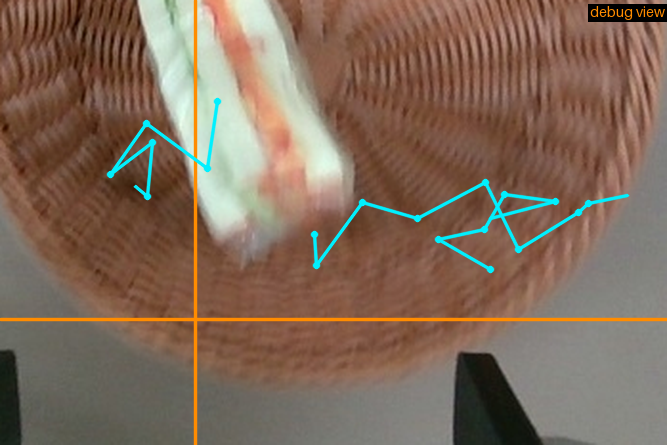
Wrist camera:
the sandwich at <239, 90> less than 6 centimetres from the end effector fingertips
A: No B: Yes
A: No
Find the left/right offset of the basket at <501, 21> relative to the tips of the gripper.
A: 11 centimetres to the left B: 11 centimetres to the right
B: 11 centimetres to the right
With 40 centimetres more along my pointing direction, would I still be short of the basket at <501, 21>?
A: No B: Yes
A: No
